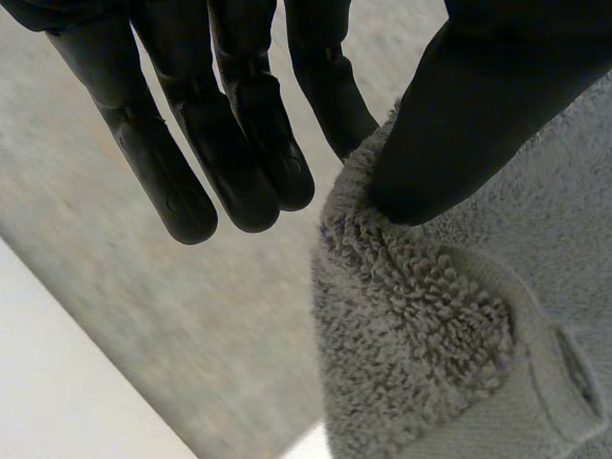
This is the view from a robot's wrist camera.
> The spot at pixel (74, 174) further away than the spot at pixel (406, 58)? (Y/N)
N
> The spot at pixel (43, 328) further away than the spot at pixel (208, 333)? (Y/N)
N
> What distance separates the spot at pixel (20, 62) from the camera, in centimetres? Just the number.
61.7
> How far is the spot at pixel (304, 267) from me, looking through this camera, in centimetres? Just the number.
72.9
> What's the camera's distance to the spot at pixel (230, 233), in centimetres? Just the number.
70.0
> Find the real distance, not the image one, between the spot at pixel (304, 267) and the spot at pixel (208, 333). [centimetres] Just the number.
20.1
